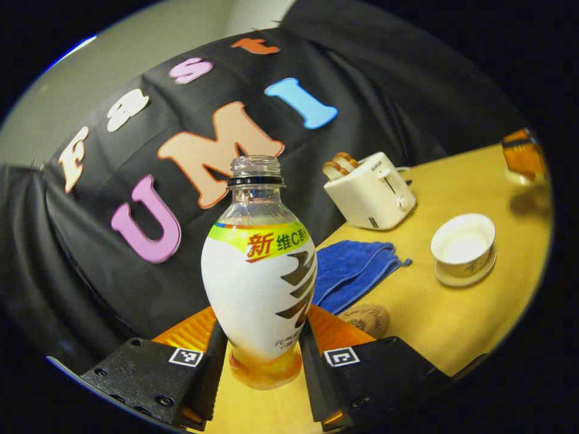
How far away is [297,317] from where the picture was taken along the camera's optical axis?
0.089 m

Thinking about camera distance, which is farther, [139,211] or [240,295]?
[139,211]

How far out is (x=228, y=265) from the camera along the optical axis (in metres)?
0.076

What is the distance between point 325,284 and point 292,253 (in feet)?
0.865

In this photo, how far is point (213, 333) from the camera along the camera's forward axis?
3.37 inches

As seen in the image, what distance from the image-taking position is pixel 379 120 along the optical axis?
2.429ft

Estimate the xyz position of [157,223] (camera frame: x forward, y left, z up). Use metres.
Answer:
(0.578, 0.473, -0.024)

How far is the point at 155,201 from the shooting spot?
1.864ft

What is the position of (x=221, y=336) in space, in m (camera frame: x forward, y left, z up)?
(0.087, 0.037, -0.079)

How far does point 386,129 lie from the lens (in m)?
0.747

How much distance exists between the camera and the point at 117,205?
54.6 cm

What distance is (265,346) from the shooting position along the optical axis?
88mm

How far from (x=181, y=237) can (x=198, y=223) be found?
86mm

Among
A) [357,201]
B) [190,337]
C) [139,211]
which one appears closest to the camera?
[190,337]

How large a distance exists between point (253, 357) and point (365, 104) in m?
1.027

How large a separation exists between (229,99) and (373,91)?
0.714 m

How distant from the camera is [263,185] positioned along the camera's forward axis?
89mm

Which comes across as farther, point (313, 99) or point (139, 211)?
point (313, 99)

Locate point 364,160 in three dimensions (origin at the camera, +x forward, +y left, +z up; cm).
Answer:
(49.8, -21.5, 17.9)

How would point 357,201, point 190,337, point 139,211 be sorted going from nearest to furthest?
point 190,337 → point 357,201 → point 139,211

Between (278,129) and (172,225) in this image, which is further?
(278,129)

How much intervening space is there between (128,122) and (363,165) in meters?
0.941

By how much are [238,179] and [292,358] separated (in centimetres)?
13.7
